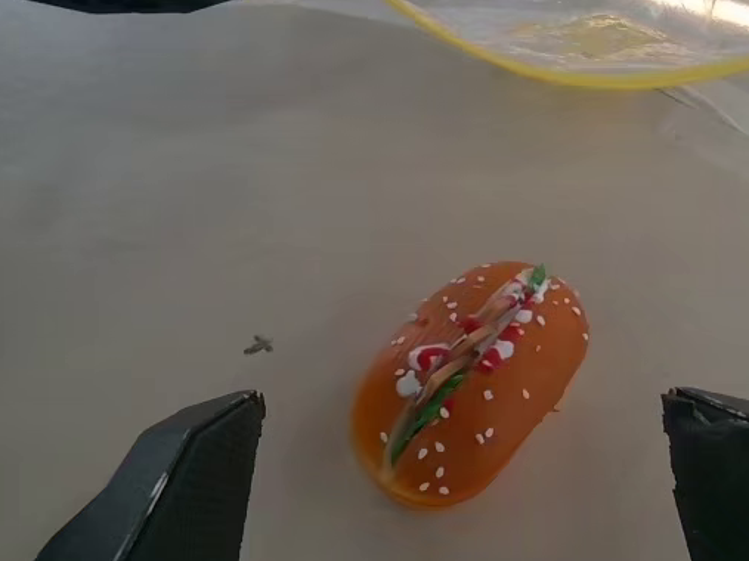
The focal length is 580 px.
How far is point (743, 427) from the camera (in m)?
0.076
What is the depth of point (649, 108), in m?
0.259
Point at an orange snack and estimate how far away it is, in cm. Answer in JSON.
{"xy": [482, 363], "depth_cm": 13.7}
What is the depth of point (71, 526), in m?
0.062
